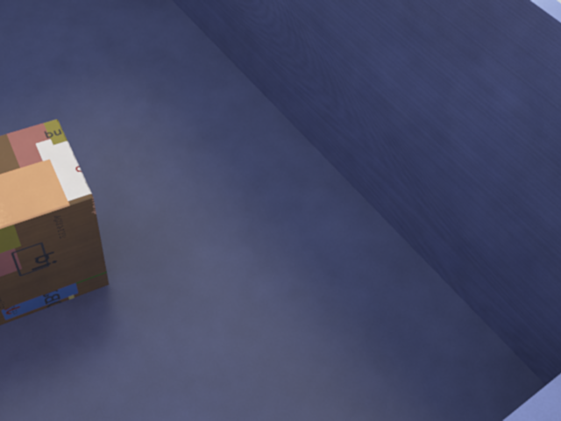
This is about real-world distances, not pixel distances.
The distance from the spot at column 215, row 92 to the spot at column 521, row 45 is 28.9 centimeters.
The estimated distance from the spot at column 138, row 214 to the spot at column 155, row 38 is 18.9 centimeters.
The distance from the camera to the spot at column 545, row 303 is 43.5 centimeters.
The z-distance from the camera to the spot at column 239, row 288 is 48.8 centimeters.
The camera is separated from the spot at column 215, row 92 by 59.5 centimeters.
The estimated depth of the spot at column 138, row 214 from the camera is 51.5 centimeters.
The actual distance between the spot at column 545, row 303 and the spot at column 239, row 288 is close to 19.1 centimeters.
Along the camera's viewing axis, the spot at column 155, row 38 is 62.7 centimeters out.
